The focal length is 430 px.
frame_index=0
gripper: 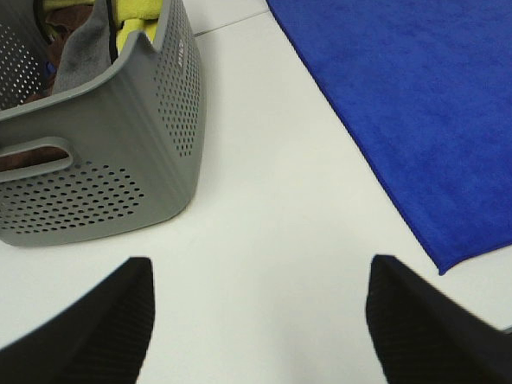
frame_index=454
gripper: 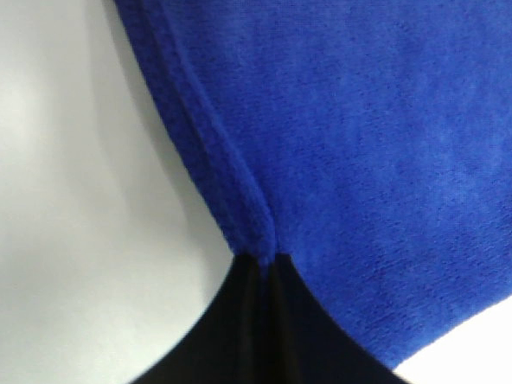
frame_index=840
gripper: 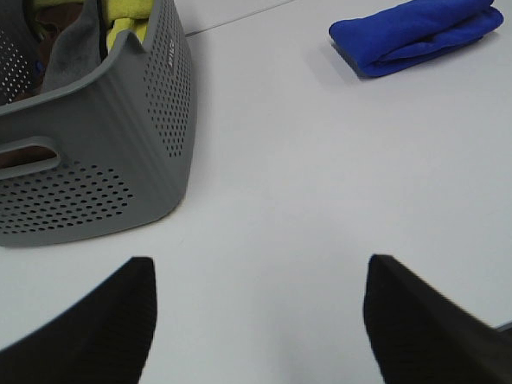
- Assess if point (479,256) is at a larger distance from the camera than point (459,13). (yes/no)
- No
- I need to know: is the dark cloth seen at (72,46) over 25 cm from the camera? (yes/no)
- Yes
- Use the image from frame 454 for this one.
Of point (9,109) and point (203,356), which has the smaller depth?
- Going with point (203,356).
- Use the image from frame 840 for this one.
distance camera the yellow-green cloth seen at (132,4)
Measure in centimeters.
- It's roughly 49.4 cm from the lens.
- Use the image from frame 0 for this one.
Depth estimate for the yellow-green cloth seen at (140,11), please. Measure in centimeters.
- I'd say 49.6 cm.
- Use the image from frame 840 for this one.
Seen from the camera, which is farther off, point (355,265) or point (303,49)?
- point (303,49)
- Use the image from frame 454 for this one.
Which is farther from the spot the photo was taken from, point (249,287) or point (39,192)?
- Point (39,192), I'd say.
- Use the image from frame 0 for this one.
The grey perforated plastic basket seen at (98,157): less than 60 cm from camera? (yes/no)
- Yes
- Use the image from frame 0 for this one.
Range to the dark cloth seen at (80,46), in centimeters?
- It's roughly 48.2 cm from the lens.
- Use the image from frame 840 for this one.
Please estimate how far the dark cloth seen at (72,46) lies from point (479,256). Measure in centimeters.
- Estimated: 46.8 cm.
